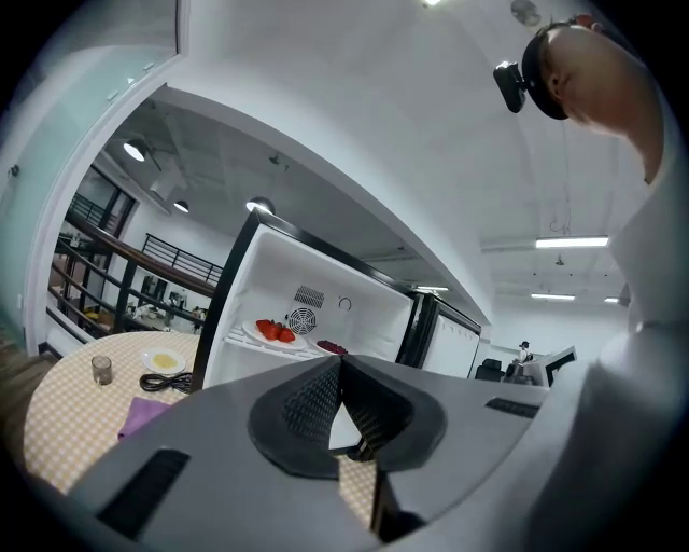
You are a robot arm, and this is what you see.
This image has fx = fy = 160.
Do you see a strawberry plate anywhere? Write 1 for yes and 0 for no.
Answer:
1
Which is closer: the surface at (401, 353), the surface at (339, 157)?
Answer:
Going with the surface at (401, 353).
